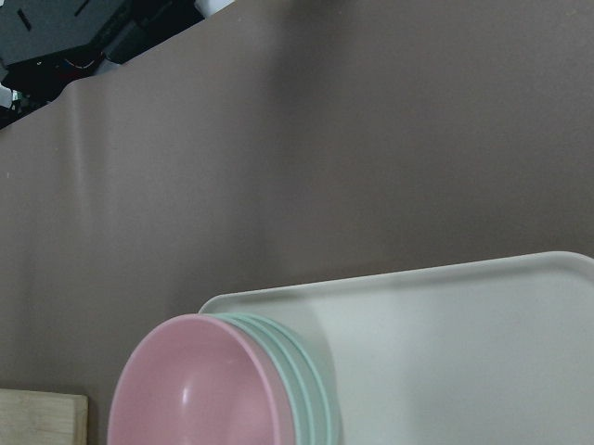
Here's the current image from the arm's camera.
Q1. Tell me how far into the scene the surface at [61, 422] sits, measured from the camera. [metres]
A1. 0.426 metres

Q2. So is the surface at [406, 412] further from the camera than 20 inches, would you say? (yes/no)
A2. no

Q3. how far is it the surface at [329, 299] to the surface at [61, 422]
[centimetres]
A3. 31.3 centimetres

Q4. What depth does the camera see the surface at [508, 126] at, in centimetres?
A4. 28.3 centimetres

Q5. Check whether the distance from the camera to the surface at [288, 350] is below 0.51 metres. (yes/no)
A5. yes

